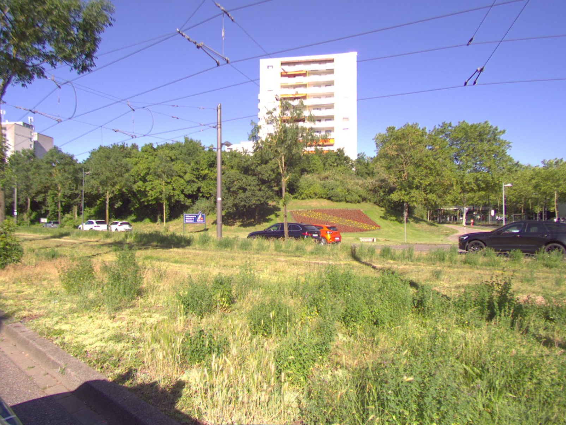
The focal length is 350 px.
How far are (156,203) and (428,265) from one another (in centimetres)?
4278

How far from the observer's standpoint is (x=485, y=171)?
2553 inches

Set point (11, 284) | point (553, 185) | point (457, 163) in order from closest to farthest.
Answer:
point (11, 284) → point (553, 185) → point (457, 163)

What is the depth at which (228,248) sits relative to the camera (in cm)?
1587

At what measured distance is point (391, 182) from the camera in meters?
43.8

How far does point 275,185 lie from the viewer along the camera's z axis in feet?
134

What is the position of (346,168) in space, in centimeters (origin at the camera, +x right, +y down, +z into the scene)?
(998, -685, 5693)

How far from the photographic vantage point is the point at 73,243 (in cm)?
2002

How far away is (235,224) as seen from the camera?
41.6 m

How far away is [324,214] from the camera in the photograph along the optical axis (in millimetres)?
42767

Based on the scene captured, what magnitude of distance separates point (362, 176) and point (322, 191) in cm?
879

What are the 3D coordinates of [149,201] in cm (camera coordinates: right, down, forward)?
(-1741, -142, 4504)

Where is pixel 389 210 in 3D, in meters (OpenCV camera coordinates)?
(13.62, -0.22, 46.35)

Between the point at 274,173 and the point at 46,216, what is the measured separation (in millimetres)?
50737

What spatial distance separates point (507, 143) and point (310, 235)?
6298cm

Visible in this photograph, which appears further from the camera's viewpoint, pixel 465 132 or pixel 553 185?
pixel 465 132

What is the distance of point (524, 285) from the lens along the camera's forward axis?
8.02 m

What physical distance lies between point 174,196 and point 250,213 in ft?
33.0

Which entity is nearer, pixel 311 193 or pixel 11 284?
pixel 11 284

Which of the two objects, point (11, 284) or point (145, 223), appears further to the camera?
point (145, 223)

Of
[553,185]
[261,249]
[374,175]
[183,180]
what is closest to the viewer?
[261,249]

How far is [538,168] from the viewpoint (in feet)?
210

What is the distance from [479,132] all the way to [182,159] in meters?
52.9
